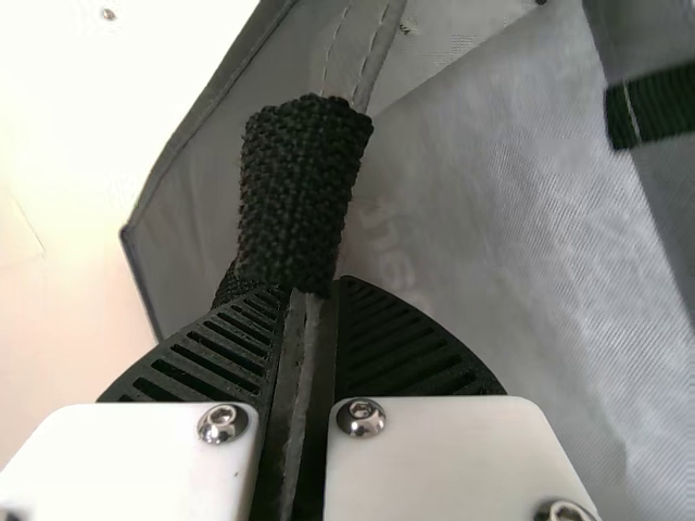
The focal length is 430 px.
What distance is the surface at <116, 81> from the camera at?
48.4 cm

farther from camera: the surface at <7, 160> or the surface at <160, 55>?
the surface at <160, 55>

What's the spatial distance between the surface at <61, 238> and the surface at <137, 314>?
10.2 cm

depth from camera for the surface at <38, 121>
43.2 cm

